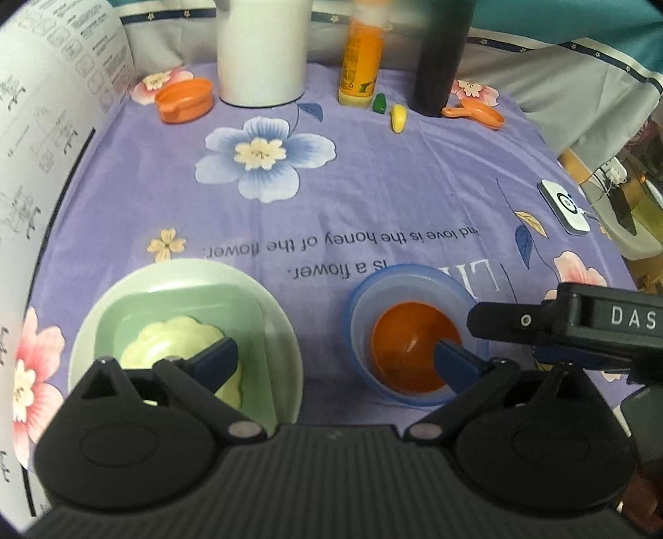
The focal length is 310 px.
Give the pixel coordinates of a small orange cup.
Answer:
(185,100)

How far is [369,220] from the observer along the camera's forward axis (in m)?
0.304

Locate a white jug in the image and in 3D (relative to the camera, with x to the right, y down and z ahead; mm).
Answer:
(261,45), at (-99, -301, 333)

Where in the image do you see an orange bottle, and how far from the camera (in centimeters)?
(362, 53), 35.6 centimeters

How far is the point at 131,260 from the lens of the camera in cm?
24.6

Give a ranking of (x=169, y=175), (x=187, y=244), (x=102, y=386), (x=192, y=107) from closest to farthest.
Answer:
(x=102, y=386) → (x=187, y=244) → (x=169, y=175) → (x=192, y=107)

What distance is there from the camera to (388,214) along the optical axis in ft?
1.023

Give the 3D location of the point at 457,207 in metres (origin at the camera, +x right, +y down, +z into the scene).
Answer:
(0.143, -0.068, 0.334)

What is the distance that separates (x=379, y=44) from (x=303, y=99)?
154mm

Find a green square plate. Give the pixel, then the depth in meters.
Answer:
[174, 306], 0.216 meters

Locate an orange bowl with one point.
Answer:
(410, 350)

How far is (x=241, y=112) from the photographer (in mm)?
399

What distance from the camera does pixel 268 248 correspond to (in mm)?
269

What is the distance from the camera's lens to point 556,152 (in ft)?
1.897

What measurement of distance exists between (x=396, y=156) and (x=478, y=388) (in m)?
0.348

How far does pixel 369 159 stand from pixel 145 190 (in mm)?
270

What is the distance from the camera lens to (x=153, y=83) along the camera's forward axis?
1.411 feet

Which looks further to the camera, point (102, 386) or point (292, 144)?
point (292, 144)

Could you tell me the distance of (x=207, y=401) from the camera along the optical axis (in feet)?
0.232

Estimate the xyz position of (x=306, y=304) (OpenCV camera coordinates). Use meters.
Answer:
(-0.022, 0.030, 0.243)

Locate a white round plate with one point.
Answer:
(281,331)

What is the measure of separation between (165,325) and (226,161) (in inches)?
8.40

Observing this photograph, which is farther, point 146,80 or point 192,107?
point 146,80
